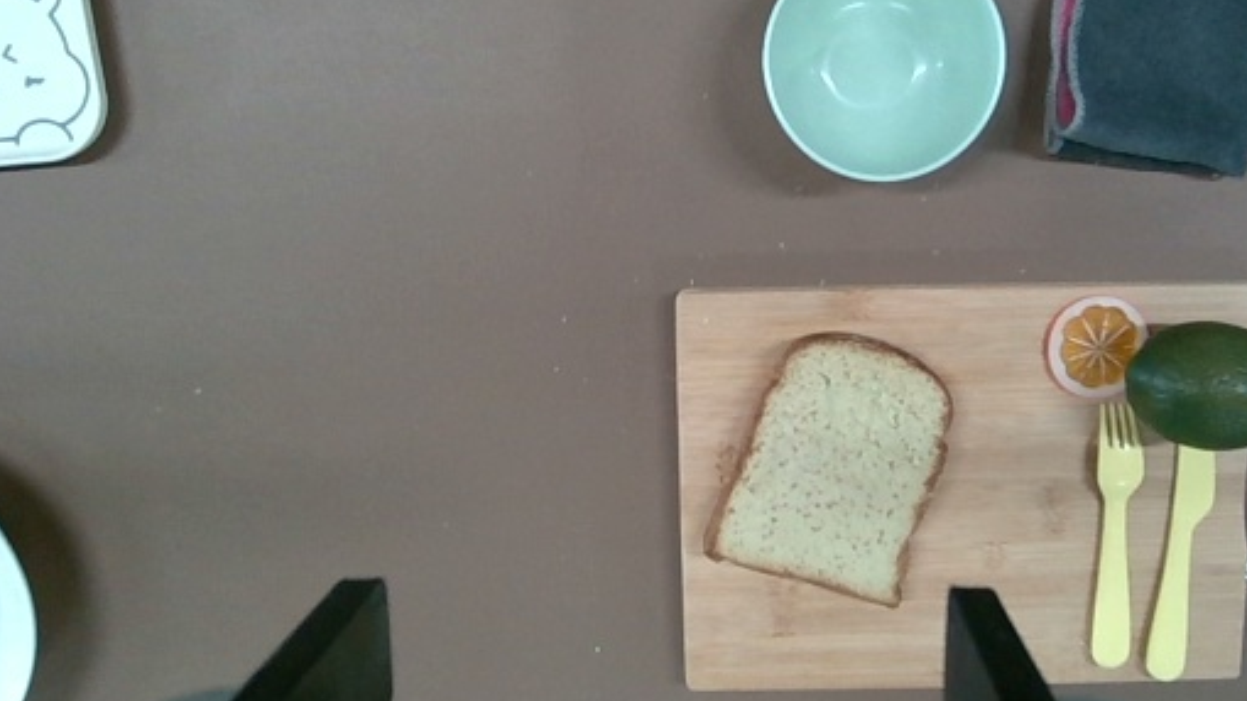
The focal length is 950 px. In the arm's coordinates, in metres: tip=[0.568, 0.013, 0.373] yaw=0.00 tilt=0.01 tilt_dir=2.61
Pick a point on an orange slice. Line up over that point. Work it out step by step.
Orange slice: at (1093, 339)
Where the gripper would land: (718, 299)
Gap right in the image ≈ 0.207 m
Gap up in the image ≈ -0.025 m
Image right, in the arm's axes = (cos(yaw), sin(yaw)) = (cos(0.00), sin(0.00)) = (1.000, 0.000)
Image up, in the arm's axes = (-sin(yaw), cos(yaw)) = (0.000, 1.000)
Move = gap right × image right + gap up × image up = 0.207 × (1.000, 0.000) + (-0.025) × (0.000, 1.000) = (0.207, -0.025) m
Goal = tip + move = (0.568, 0.013) + (0.207, -0.025) = (0.775, -0.012) m
Distance to move = √(0.207² + (-0.025)²) = 0.209 m
Lined up before moving (within 0.02 m)? 0.209 ≥ 0.02, so no
